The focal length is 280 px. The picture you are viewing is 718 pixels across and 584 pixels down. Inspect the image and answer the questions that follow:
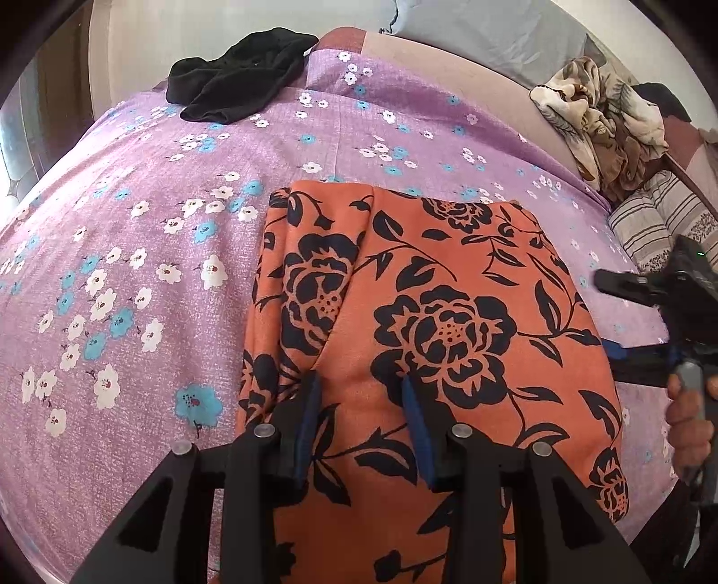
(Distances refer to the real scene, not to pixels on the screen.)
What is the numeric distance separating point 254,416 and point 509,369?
0.445 ft

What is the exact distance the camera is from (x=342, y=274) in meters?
0.154

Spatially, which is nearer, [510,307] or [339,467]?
[339,467]

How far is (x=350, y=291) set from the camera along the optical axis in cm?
15.0

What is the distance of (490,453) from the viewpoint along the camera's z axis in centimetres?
6.6

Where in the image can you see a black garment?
[242,72]

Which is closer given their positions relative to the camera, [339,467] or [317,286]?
[339,467]

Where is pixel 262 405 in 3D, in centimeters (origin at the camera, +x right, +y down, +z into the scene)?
(-4.3, 4.3, 11.3)

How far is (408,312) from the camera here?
0.148m

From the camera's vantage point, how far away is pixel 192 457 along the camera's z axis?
0.063 meters

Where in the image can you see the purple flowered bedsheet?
(135, 252)

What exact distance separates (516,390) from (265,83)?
0.565 meters

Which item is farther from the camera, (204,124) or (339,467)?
(204,124)

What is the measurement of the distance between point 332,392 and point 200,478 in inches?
2.76

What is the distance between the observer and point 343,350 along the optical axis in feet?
0.429

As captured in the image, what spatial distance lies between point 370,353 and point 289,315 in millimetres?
44

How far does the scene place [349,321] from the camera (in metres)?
0.140

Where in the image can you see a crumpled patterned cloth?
(597,117)

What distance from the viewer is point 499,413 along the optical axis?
12.4 centimetres

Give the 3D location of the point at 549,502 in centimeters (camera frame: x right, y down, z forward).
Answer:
(4.9, 4.9, 4.5)

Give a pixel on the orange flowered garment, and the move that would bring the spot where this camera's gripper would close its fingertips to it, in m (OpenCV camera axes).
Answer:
(431, 342), offset (0.038, -0.018, 0.010)
